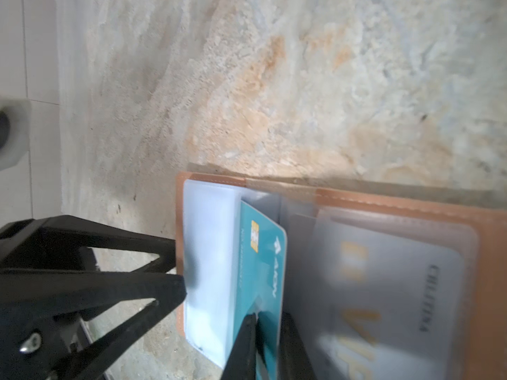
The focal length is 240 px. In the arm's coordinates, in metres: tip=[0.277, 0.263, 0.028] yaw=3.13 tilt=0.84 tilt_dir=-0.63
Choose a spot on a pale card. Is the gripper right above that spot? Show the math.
Pale card: pixel (397, 294)
Spot straight below the gripper: (270, 324)
Gap right in the image ≈ 0.043 m
Gap up in the image ≈ 0.020 m
Image right, in the arm's axes = (cos(yaw), sin(yaw)) = (cos(3.13), sin(3.13)) = (-1.000, 0.012)
Image up, in the arm's axes = (-sin(yaw), cos(yaw)) = (-0.012, -1.000)
Move = gap right × image right + gap up × image up = 0.043 × (-1.000, 0.012) + 0.020 × (-0.012, -1.000) = (-0.043, -0.019) m
Target = tip + move = (0.277, 0.263) + (-0.043, -0.019) = (0.234, 0.244) m
Length of the move = √((-0.043)² + (-0.019)²) = 0.047 m
Lined up (within 0.02 m)? 0.047 ≥ 0.02, so no
